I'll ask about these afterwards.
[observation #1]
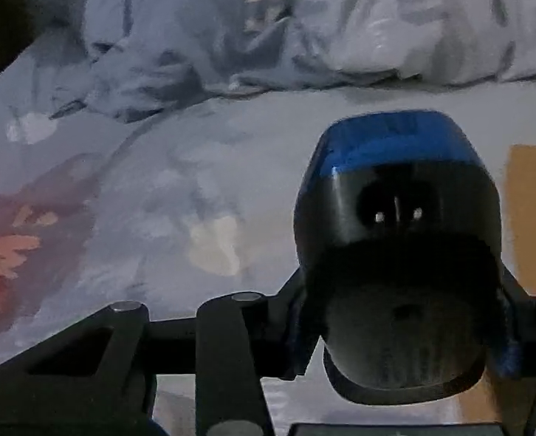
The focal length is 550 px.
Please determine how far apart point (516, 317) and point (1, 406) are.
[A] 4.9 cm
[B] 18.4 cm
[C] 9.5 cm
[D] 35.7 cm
C
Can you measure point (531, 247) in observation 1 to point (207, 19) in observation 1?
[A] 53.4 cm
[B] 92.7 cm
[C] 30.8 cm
A
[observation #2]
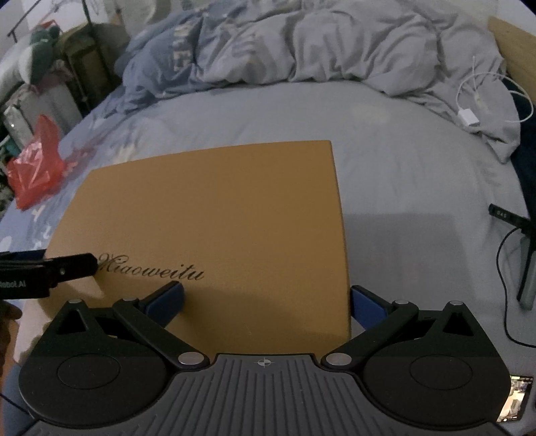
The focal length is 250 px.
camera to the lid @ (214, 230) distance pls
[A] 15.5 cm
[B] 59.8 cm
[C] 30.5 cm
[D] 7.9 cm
A
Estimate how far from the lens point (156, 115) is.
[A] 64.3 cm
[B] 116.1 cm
A
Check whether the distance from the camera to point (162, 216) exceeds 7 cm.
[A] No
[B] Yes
B
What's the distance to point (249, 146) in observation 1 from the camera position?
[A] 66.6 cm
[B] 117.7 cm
A
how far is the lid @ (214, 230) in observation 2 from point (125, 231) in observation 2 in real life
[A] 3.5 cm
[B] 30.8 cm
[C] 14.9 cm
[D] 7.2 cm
D
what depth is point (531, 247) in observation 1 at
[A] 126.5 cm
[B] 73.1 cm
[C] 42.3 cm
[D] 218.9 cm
C
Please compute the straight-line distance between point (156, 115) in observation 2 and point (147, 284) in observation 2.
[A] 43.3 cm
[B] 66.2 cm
B
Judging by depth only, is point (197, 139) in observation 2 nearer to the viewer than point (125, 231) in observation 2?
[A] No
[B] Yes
A
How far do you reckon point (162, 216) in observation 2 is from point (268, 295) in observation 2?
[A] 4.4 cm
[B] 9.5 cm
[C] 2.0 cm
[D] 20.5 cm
B
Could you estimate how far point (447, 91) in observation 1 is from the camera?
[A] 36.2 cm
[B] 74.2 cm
B
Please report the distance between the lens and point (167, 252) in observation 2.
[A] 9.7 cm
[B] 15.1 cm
B
